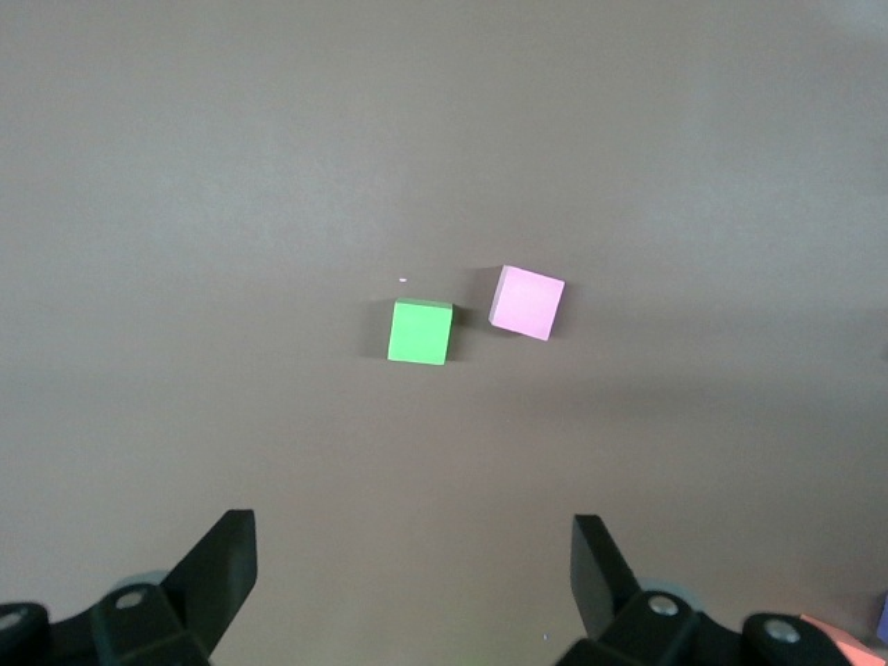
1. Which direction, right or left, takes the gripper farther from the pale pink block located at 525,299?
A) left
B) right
A
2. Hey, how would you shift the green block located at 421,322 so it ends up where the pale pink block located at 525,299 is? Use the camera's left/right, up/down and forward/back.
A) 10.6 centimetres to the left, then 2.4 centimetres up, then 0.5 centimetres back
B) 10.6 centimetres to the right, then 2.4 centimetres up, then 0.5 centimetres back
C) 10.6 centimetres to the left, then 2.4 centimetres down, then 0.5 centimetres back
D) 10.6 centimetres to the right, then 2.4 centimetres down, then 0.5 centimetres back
B
